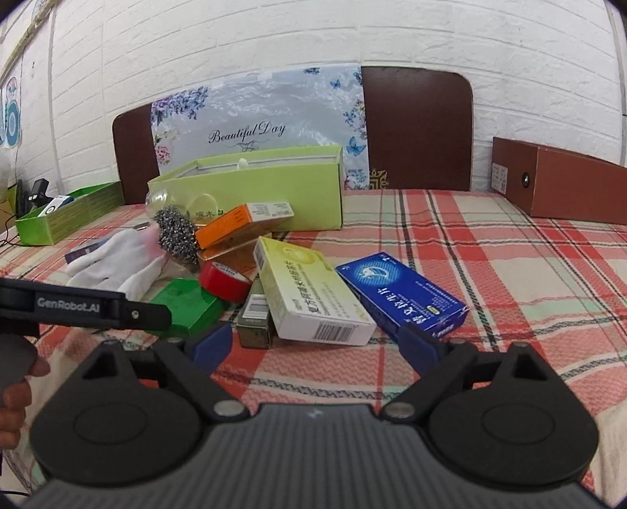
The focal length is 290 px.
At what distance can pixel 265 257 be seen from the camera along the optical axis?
225mm

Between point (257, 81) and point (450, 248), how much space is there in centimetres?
45.7

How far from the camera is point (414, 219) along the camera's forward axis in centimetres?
38.3

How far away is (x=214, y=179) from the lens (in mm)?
348

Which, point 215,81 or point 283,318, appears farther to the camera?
point 215,81

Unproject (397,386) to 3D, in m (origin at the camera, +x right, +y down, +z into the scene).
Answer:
(0.049, 0.079, 0.154)

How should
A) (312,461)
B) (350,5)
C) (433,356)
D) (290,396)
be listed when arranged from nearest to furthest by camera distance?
(312,461)
(433,356)
(290,396)
(350,5)

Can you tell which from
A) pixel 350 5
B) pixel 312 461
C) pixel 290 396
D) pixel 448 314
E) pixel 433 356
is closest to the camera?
pixel 312 461

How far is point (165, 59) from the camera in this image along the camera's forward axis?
0.50 metres

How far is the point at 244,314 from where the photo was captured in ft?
0.64

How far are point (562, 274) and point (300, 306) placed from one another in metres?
0.28

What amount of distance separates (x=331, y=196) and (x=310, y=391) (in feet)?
0.79

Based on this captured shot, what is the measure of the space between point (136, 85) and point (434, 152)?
27.88 inches

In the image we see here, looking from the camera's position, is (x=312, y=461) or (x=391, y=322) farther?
(x=391, y=322)

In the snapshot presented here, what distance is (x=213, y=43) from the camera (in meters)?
0.48

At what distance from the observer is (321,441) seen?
0.153 feet

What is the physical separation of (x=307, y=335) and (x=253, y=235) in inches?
6.06

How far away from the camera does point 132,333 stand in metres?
0.20

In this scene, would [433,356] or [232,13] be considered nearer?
[433,356]

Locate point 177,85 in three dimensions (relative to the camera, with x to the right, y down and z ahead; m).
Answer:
(-0.310, -0.382, 0.529)

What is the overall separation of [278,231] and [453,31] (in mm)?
508

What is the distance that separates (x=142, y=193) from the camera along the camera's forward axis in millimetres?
640

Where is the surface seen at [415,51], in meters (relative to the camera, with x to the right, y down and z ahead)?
(0.192, -0.379, 0.427)
